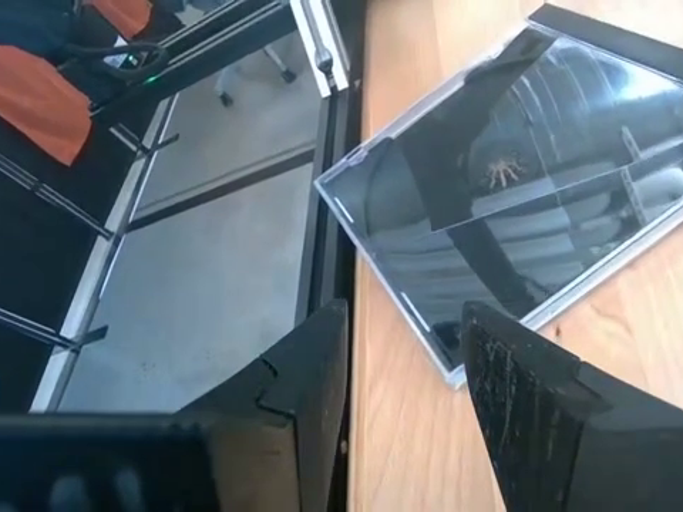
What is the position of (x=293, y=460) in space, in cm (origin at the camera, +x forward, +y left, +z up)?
(6.2, 0.6, -2.8)

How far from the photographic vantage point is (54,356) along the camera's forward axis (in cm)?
162.0

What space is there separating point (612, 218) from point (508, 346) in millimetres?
102

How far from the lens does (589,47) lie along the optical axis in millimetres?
203

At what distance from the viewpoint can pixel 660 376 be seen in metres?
0.124

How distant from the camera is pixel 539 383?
0.070 meters

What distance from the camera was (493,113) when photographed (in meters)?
0.214

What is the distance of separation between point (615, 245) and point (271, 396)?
0.136m

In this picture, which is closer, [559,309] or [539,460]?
[539,460]

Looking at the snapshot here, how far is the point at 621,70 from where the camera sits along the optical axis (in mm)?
187

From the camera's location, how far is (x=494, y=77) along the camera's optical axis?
0.227 meters

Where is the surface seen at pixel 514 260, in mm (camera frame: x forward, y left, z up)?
(168, -65, -2)

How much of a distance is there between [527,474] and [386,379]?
0.320 ft

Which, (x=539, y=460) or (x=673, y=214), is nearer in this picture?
(x=539, y=460)

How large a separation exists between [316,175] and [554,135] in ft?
0.407

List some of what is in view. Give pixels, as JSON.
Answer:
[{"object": "grey transparent plastic jewel case", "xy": [562, 162]}]

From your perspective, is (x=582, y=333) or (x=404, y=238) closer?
(x=582, y=333)

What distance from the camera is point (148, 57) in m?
0.441
